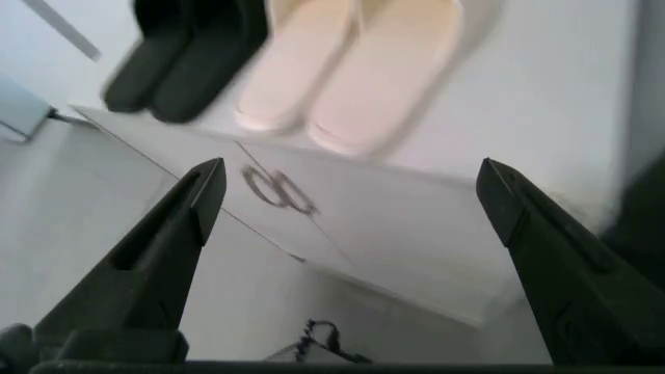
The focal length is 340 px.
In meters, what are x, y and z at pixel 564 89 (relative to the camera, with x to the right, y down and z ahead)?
(0.195, -0.080, 0.278)

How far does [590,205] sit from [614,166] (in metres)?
0.037

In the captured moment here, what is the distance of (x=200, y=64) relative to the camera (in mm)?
406

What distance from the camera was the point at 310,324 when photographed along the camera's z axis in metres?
0.929

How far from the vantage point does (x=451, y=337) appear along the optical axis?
32.04 inches

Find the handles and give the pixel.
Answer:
(272, 190)

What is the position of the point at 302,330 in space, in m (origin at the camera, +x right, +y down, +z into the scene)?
(-0.075, 0.402, 0.938)

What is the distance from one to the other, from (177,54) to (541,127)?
414 mm

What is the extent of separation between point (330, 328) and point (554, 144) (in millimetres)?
791

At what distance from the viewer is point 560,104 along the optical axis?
0.900ft

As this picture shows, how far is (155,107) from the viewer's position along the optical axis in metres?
0.406

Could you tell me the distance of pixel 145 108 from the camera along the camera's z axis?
0.419 m

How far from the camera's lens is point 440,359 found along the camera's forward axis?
0.799 meters

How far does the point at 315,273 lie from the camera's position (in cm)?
99.2
